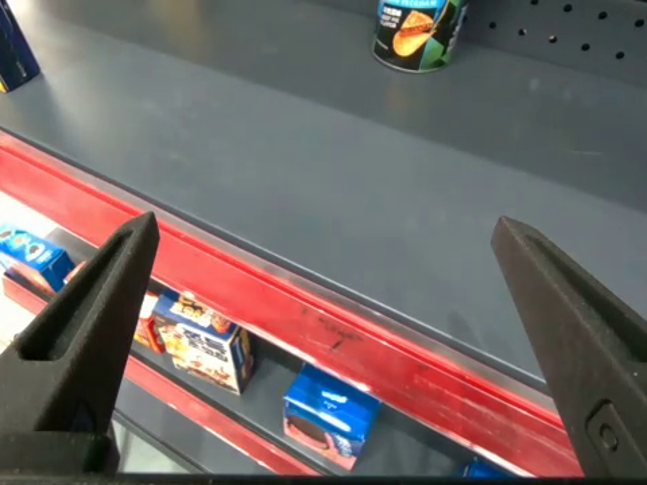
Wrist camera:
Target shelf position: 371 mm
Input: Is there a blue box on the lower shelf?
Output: Yes, there is a blue box on the lower shelf.
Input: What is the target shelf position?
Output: 371 mm
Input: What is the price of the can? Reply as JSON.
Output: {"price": null, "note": "can't tell from the photo"}
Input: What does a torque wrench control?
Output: How tightly a fastener is turned
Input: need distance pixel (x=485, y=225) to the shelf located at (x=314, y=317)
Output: 13.1cm
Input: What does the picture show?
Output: Two dark gripper fingers reach over a grey store shelf with a red edge, with a can at the back and several boxes on a lower shelf.
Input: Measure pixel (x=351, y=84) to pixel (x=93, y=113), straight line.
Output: 21.5cm
